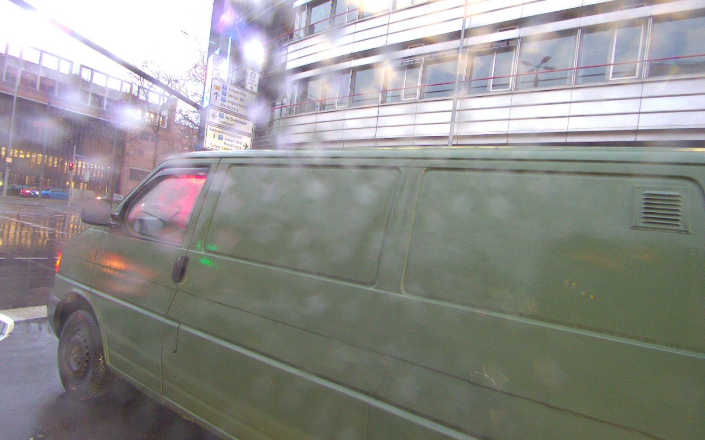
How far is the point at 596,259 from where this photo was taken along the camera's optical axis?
3.59 feet

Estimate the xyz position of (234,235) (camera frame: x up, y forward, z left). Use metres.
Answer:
(-0.03, 1.96, 0.65)

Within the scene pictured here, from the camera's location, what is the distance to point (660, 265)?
1.12 metres

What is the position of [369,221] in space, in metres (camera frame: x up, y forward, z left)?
(0.04, 1.64, -0.07)

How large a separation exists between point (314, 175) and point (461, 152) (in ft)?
2.17

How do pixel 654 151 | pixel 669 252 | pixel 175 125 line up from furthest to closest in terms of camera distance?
pixel 175 125 → pixel 654 151 → pixel 669 252

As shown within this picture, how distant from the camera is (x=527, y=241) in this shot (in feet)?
3.89

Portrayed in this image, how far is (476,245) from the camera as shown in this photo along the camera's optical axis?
1.34 meters

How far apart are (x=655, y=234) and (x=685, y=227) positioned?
3.8 inches

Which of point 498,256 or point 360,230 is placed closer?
point 498,256

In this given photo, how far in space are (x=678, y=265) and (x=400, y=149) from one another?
3.48 ft

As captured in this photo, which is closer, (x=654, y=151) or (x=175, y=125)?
(x=654, y=151)

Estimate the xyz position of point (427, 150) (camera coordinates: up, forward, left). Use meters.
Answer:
(0.33, 1.57, -0.32)

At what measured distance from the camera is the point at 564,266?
113 cm

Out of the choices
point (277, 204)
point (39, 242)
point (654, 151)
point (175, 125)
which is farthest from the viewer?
point (39, 242)

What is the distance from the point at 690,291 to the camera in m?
1.07

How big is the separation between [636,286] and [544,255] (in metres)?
0.28

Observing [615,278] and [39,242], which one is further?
[39,242]

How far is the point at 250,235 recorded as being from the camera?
189 cm

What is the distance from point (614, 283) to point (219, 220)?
184cm

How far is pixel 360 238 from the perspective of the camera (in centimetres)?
145

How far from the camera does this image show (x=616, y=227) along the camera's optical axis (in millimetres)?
1076

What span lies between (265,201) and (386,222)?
0.81 meters
